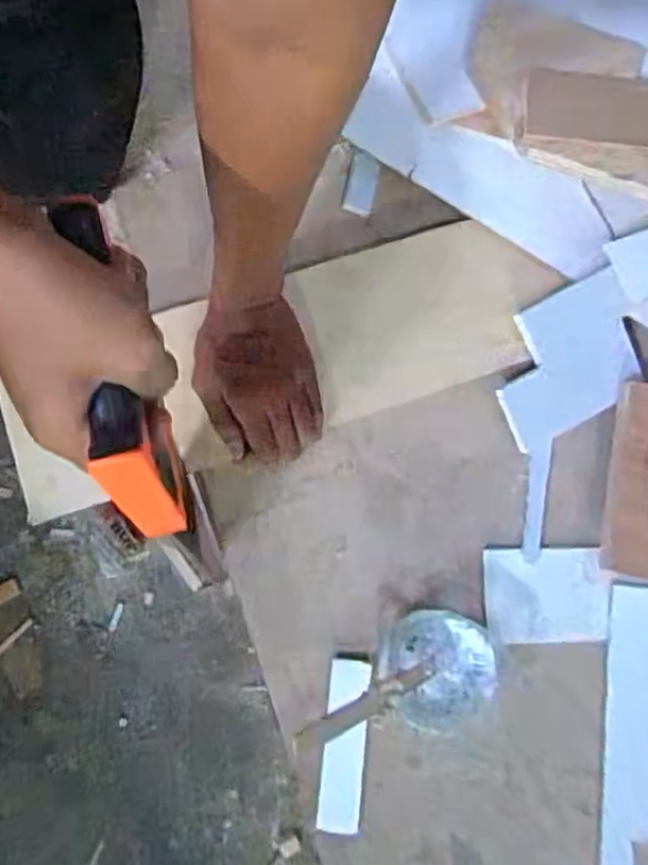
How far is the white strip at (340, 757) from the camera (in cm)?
50.1
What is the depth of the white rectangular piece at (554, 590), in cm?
52.7
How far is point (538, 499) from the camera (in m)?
0.547
